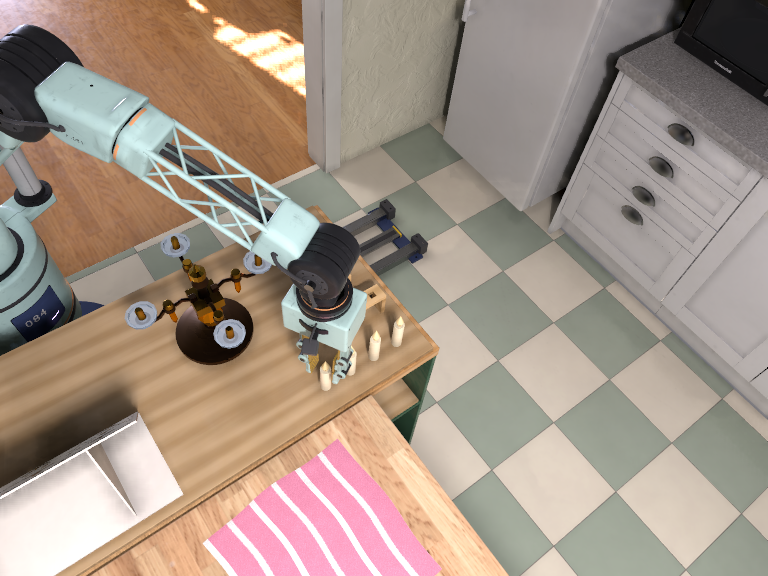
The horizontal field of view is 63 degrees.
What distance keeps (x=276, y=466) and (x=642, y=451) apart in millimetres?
1543

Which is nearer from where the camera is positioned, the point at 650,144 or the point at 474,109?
the point at 650,144

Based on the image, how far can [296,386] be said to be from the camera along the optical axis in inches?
49.89

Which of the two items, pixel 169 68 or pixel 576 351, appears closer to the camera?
pixel 576 351

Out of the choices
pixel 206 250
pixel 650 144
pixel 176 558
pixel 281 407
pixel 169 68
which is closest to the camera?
pixel 176 558

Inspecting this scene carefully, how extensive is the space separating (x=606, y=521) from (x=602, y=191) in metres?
1.19

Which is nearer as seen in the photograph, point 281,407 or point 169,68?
point 281,407

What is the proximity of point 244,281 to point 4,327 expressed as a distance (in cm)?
62.6

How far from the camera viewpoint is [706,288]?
2198 mm

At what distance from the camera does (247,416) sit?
1.22m

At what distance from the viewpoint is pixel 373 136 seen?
9.538 ft

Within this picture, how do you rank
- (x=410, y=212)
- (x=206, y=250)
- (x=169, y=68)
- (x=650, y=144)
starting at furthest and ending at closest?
(x=169, y=68), (x=410, y=212), (x=206, y=250), (x=650, y=144)

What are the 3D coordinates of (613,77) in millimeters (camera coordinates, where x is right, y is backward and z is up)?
(868, -2361, 796)

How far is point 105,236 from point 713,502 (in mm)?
2503

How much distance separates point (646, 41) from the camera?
2.31 meters

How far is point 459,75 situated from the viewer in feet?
8.71

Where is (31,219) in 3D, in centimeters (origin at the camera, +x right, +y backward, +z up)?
(-88.5, -156.9, 17.2)

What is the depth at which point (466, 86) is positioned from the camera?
8.699 feet

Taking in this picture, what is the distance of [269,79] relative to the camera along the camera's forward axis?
320.3 cm

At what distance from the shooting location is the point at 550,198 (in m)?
2.87

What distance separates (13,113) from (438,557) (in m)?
0.97

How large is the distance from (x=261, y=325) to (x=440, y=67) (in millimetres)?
1925

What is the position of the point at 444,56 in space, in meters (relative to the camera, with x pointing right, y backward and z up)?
(0.272, -2.805, 1.040)
